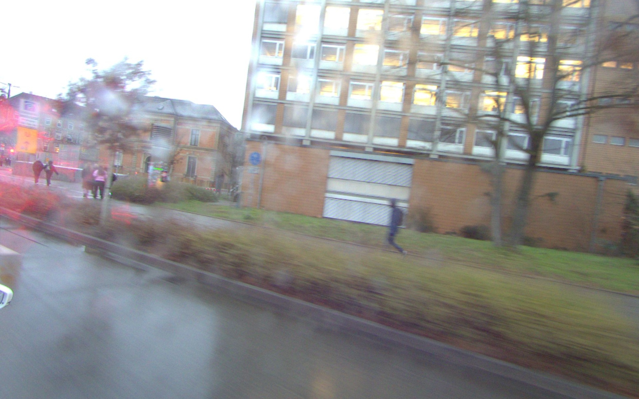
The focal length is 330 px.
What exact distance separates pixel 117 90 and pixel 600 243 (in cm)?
2610

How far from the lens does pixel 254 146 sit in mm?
24256

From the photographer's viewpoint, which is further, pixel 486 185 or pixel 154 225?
pixel 486 185

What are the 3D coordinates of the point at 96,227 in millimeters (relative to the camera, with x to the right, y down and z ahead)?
(-6132, 509, 8974)

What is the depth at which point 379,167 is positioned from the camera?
22.9 m

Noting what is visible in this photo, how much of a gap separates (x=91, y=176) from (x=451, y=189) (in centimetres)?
2125

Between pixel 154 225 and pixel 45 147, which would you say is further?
pixel 45 147

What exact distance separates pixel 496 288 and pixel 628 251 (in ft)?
65.4

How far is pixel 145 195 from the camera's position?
17371mm

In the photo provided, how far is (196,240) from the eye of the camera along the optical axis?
6.48 m

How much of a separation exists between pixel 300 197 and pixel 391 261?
1916 centimetres

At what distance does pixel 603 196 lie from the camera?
20443 mm

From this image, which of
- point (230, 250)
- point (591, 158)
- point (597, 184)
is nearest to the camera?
point (230, 250)

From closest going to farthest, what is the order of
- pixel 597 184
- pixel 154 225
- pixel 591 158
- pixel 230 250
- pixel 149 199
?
pixel 230 250 < pixel 154 225 < pixel 149 199 < pixel 597 184 < pixel 591 158

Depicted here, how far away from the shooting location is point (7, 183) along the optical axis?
38.7ft

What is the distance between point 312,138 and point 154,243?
29658mm

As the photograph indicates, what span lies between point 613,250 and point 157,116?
54.0 m

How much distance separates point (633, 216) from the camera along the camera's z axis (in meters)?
17.8

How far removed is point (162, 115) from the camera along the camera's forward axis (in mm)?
49355

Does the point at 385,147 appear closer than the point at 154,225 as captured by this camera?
No

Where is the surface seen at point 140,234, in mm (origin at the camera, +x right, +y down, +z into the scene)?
(-4024, 550, 7320)

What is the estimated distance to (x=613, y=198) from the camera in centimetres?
2036

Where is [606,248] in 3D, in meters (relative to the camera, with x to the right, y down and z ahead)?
(16.40, 2.20, 18.83)
